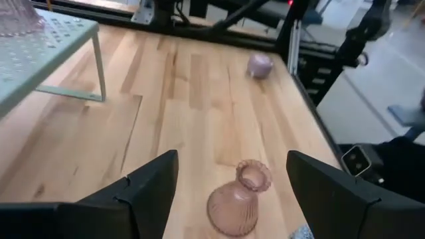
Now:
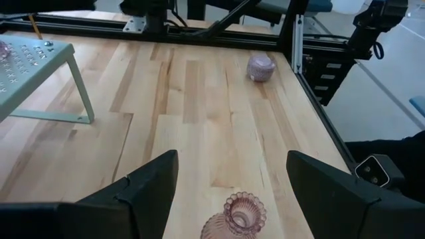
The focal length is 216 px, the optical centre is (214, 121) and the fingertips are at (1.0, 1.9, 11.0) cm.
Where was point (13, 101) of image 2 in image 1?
[48, 69]
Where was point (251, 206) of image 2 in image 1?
[259, 171]
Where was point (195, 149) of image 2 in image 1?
[201, 132]
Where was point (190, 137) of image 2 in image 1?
[196, 121]
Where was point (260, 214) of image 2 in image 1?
[267, 177]
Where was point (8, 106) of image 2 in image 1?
[40, 75]
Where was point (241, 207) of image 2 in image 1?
[250, 171]
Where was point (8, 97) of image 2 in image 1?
[45, 63]
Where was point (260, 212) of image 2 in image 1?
[267, 176]
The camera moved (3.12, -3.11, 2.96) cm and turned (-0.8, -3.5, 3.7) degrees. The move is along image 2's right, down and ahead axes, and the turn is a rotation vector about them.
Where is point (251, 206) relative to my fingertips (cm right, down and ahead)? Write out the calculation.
Match in image 1: (259, 171)
Lens distortion: small
Without the rotation = (259, 171) rotated by (0.8, 3.5, -3.7) degrees = (276, 165)
Parallax in y = 165 − 206 = -41 px
Pixels from centre = 165 − 121 = 44 px
Depth = (focal length × move down − pixels from centre × move ahead) ÷ parallax = (216 × (-3.11) − 44 × 2.96) ÷ (-41) = (-671.76 − 130.24) ÷ (-41) = -802 ÷ (-41) = 19.6 cm
Right of the camera = (x − centre x) × depth ÷ focal length = (251 − 214) × 19.6 ÷ 216 = 3.4 cm
Down from the camera = (y − centre y) × depth ÷ focal length = (206 − 121) × 19.6 ÷ 216 = 7.7 cm
From the fingertips = (right, down, depth) − fingertips = (3.4, 7.7, 19.6) − (1.0, 1.9, 11.0) = (2.4, 5.8, 8.6) cm
Is that point where the fingertips would close? no
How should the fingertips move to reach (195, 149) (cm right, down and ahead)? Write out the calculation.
Match in image 1: (201, 132)
Lens distortion: small
Without the rotation = (201, 132) rotated by (0.8, 3.5, -3.7) degrees = (215, 129)
Parallax in x = 215 − 195 = 20 px
Pixels from centre = 215 − 214 = 1 px
Depth = (focal length × move right − pixels from centre × move ahead) ÷ parallax = (216 × 3.12 − 1 × 2.96) ÷ 20 = (673.92 − 2.96) ÷ 20 = 670.96 ÷ 20 = 33.5 cm
Right of the camera = (x − centre x) × depth ÷ focal length = (195 − 214) × 33.5 ÷ 216 = -2.9 cm
Down from the camera = (y − centre y) × depth ÷ focal length = (149 − 121) × 33.5 ÷ 216 = 4.3 cm
From the fingertips = (right, down, depth) − fingertips = (-2.9, 4.3, 33.5) − (1.0, 1.9, 11.0) = (-3.9, 2.4, 22.5) cm
Is that point where the fingertips would close? no
